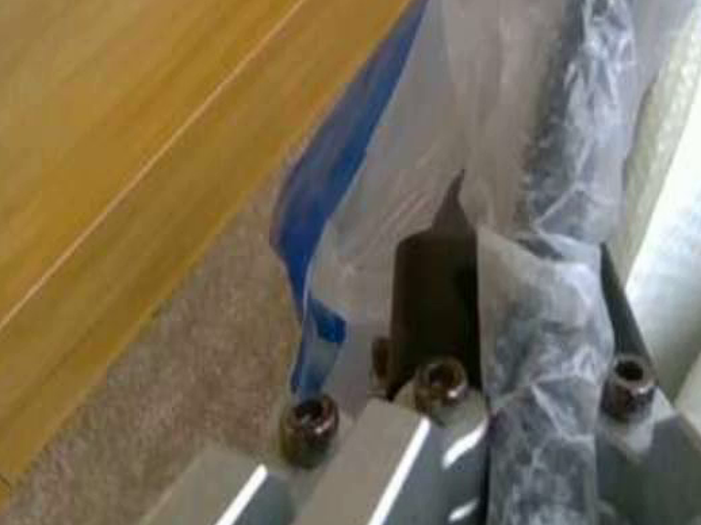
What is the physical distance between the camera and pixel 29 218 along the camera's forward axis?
0.32 meters

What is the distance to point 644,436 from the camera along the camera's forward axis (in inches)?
3.71

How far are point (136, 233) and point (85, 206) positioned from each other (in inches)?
1.28

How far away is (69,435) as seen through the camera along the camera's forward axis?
382 mm

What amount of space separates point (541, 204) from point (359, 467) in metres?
0.04

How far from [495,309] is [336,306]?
6.5 centimetres

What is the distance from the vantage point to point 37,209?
325mm

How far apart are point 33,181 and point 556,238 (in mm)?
290

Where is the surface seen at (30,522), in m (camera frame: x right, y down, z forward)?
(-0.165, 0.101, 0.366)

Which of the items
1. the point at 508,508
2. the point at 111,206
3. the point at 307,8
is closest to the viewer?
the point at 508,508

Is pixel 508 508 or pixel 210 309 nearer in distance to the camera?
pixel 508 508

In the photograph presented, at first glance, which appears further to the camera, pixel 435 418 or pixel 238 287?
pixel 238 287

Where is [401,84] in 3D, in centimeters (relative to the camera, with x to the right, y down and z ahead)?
(1.3, -3.2, 15.9)

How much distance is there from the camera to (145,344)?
0.40 m

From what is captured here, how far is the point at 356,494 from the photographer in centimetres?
8.1

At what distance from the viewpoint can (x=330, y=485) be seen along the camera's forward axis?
8.3cm

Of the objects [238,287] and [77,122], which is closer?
[77,122]

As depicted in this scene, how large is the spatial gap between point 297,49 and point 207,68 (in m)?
0.06

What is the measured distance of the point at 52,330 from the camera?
338 millimetres

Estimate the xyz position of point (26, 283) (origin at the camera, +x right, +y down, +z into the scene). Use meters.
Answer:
(-0.143, 0.007, 0.313)

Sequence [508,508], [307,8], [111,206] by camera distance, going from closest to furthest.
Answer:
[508,508]
[111,206]
[307,8]

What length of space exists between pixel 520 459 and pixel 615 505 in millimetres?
15

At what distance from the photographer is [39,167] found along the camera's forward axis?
13.10 inches
